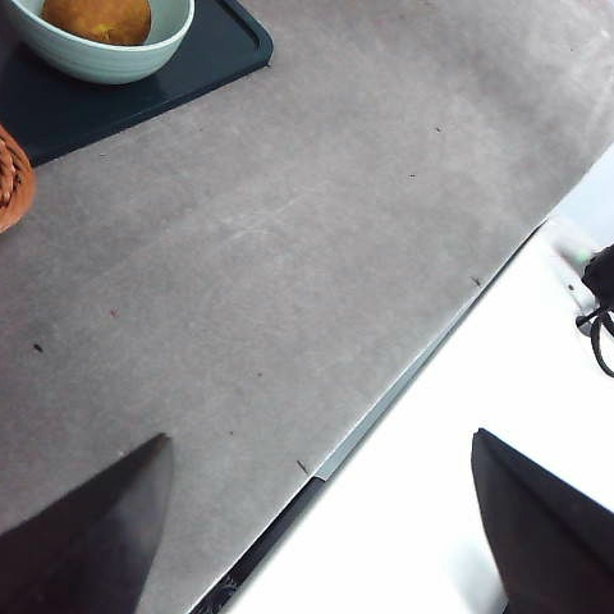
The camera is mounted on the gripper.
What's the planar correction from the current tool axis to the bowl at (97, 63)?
Left by 14.2 cm and up by 8.6 cm
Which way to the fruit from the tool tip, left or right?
Left
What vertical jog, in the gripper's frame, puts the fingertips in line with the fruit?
Up by 11.1 cm
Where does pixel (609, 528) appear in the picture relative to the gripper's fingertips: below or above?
Below
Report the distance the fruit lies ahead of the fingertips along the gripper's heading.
Roughly 30.8 cm
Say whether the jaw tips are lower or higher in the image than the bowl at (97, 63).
Lower
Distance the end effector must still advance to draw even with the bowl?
Roughly 28.8 cm
